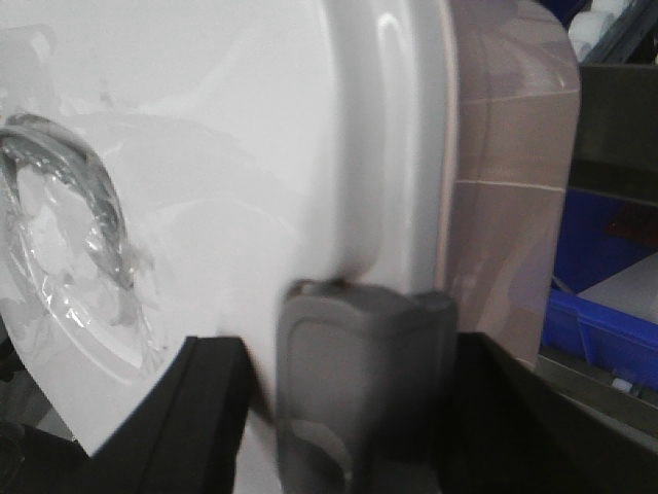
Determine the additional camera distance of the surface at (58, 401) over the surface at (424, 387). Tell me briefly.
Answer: The surface at (58, 401) is 0.136m farther back.
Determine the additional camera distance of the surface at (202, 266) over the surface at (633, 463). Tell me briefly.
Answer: The surface at (202, 266) is 0.046m farther back.
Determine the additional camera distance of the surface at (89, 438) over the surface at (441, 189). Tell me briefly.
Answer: The surface at (89, 438) is 0.119m farther back.
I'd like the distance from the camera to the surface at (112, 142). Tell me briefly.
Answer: 0.117m from the camera.
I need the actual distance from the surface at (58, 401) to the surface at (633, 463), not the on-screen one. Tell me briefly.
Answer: 0.222m or so.
